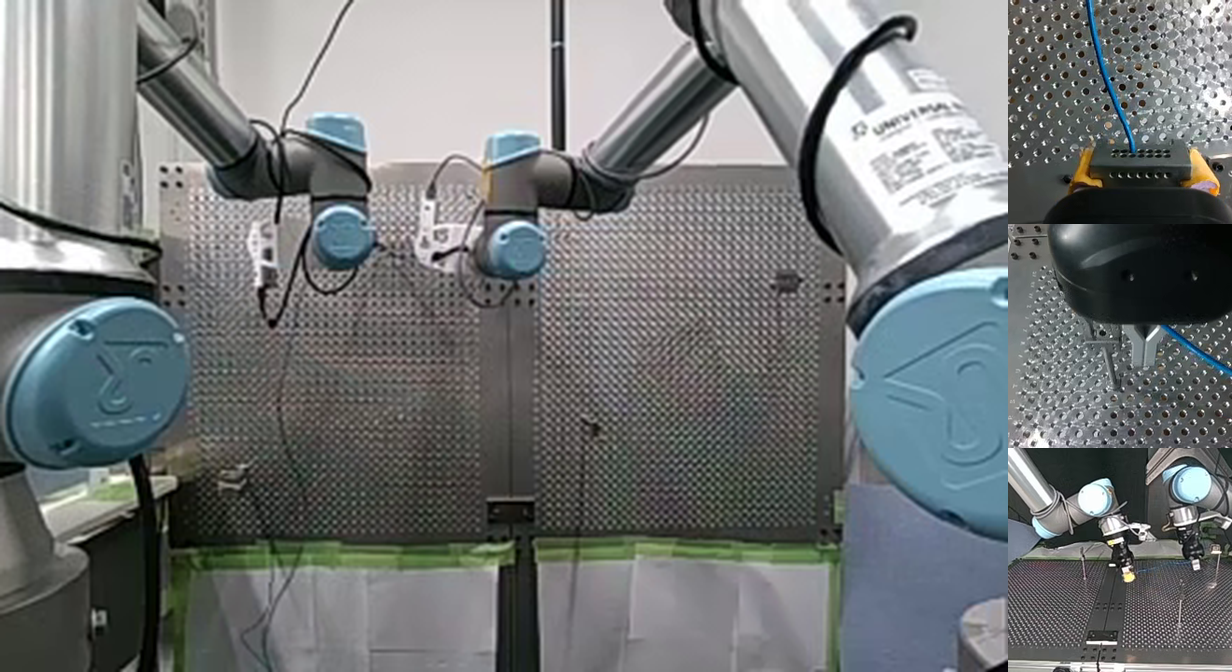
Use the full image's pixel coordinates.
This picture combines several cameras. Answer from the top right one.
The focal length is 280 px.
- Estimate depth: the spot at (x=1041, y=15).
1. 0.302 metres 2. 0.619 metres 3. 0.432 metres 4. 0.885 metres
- 1
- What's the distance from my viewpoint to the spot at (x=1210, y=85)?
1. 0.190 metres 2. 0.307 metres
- 2
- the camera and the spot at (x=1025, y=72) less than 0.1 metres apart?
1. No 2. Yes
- 1
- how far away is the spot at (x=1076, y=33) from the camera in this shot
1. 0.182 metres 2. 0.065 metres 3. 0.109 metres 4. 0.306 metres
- 4
